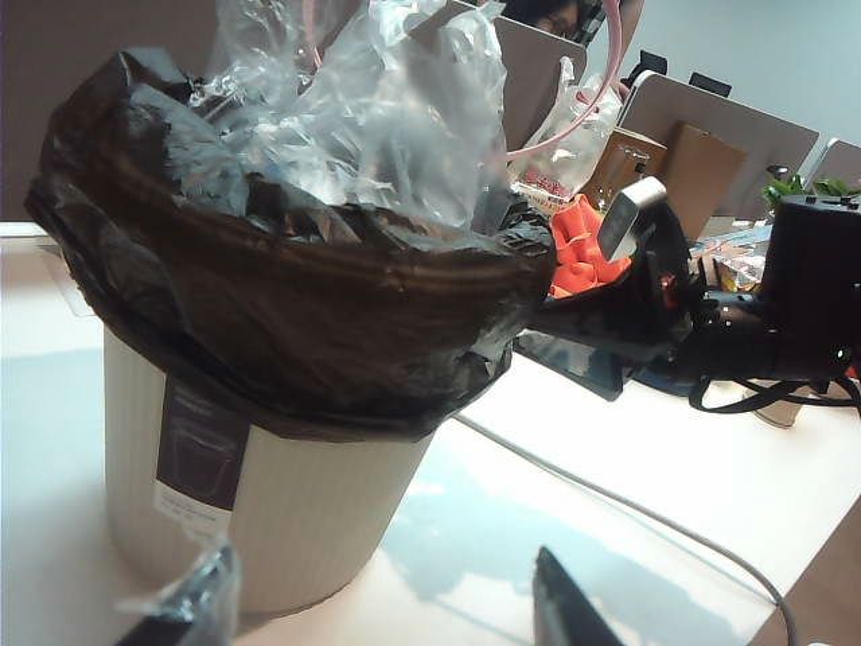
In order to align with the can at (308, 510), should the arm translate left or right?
left
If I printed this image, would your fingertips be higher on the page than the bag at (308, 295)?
no
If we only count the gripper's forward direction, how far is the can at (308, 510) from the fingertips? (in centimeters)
approx. 16.9 cm
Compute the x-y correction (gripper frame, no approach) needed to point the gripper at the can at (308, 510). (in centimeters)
left 6.3 cm, down 16.2 cm
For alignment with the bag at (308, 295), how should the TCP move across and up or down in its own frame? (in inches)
left 1.6 in, down 0.8 in
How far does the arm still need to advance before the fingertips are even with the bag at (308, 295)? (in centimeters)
approx. 13.9 cm
